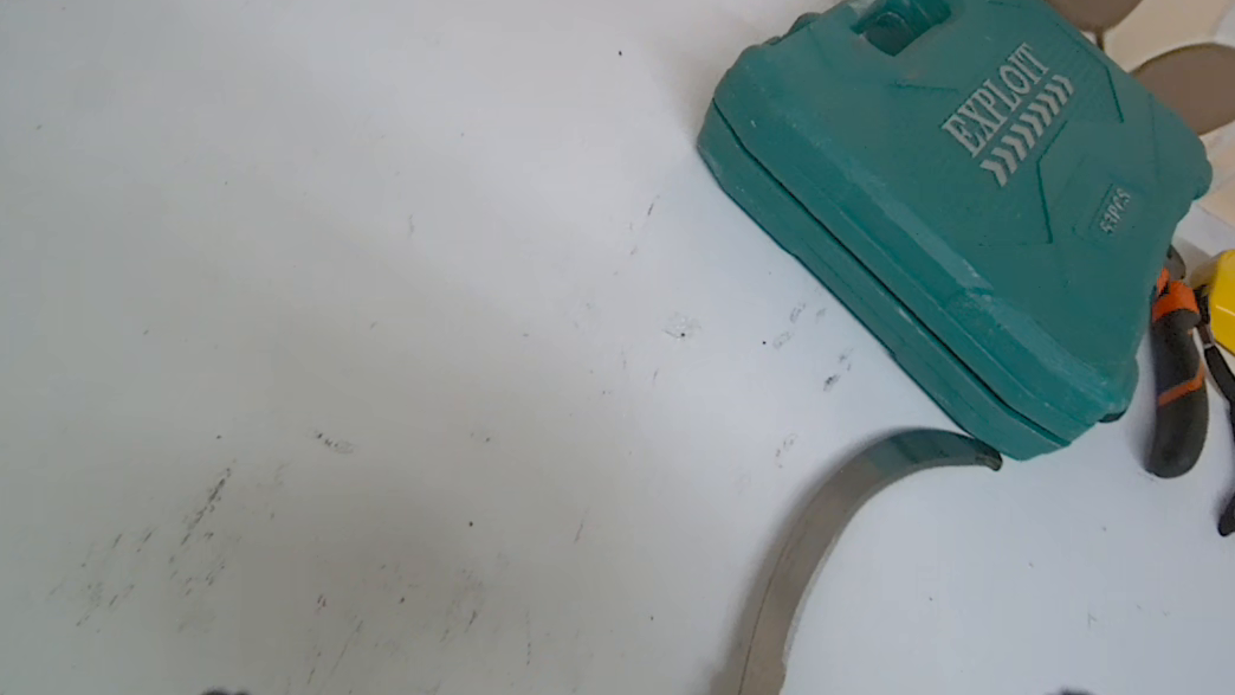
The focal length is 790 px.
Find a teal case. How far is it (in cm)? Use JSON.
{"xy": [980, 181], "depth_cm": 32.5}
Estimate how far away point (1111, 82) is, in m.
0.425
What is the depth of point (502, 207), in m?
0.297
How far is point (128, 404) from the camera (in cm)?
21.4
